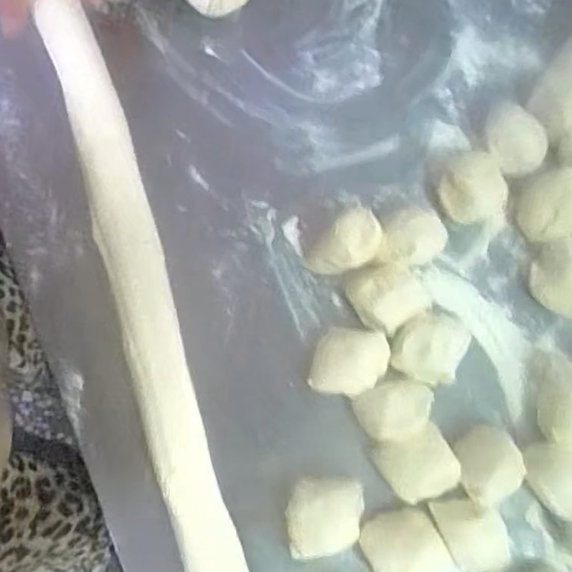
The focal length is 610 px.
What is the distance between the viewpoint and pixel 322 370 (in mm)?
429

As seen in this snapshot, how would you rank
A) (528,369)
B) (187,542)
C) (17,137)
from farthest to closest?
(17,137)
(528,369)
(187,542)

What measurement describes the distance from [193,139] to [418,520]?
0.337 metres

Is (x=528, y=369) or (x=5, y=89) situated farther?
(x=5, y=89)

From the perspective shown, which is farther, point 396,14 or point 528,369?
point 396,14

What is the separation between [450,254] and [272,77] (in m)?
0.207

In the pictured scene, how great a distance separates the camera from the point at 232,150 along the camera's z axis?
493mm

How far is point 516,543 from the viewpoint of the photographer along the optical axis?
0.429m

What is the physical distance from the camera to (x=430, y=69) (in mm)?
505

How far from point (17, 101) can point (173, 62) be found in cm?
13.2

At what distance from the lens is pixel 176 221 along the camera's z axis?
0.480 meters

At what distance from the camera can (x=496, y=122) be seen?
0.472m

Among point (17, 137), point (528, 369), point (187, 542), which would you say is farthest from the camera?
point (17, 137)

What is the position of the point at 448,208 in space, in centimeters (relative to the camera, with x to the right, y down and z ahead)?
(12.5, -5.9, 46.3)

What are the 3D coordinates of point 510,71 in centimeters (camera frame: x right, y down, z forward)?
(18.5, -17.7, 49.7)

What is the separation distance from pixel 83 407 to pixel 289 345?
0.522 feet

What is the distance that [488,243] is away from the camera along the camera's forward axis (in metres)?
0.470

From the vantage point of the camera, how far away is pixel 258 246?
47.5 centimetres

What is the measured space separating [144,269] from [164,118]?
14.2 centimetres

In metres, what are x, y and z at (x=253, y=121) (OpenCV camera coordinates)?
(-0.027, -0.136, 0.499)

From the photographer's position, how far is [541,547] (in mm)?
426

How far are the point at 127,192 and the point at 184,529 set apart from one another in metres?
0.240

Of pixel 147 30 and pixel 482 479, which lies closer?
pixel 482 479
